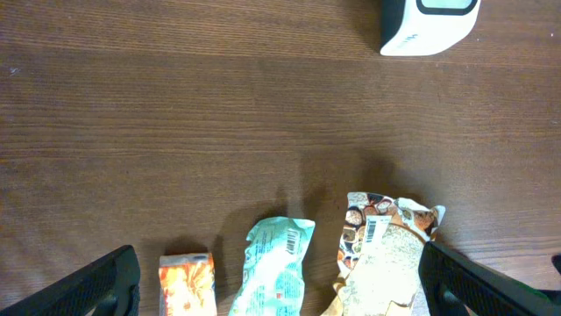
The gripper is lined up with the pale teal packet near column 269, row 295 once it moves 1.2cm left and 17.8cm down.
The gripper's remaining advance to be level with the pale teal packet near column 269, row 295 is 12.6cm.
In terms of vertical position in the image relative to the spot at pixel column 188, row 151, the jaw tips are further down.
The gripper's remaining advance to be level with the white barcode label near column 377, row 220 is 17.4cm.
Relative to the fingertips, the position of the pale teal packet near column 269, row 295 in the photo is lower.
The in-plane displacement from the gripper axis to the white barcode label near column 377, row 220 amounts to 10.3cm right and 12.2cm down.
